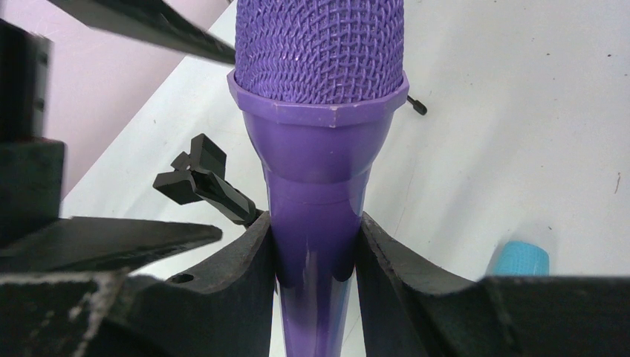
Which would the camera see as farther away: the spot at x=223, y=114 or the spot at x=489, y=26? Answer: The spot at x=223, y=114 is the more distant one.
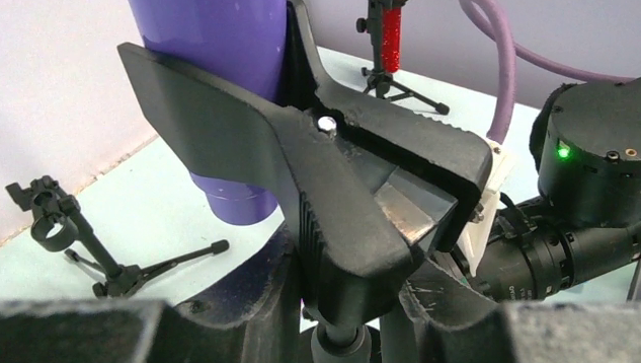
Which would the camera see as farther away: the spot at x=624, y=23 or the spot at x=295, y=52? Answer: The spot at x=624, y=23 is the more distant one.
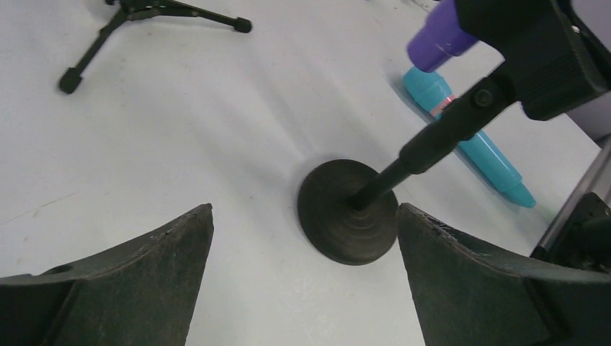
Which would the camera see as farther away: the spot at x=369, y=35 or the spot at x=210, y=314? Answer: The spot at x=369, y=35 is the more distant one.
